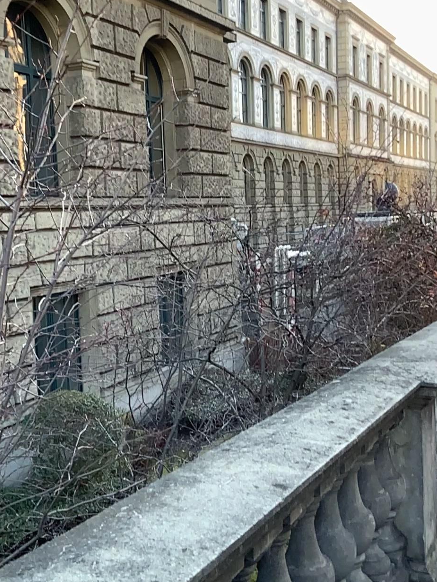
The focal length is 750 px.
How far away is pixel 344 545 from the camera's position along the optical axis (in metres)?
2.80

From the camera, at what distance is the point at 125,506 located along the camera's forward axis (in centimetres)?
170

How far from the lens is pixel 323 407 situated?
2.62 meters

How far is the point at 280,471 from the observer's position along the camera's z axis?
6.44 feet

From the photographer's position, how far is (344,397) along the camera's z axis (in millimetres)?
2741

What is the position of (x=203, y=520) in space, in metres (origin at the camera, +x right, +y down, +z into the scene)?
(-0.03, 0.49, 1.61)

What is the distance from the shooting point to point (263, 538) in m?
1.90

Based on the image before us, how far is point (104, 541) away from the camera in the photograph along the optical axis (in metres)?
1.49

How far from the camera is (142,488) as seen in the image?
1856 millimetres

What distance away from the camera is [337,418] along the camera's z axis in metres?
2.50
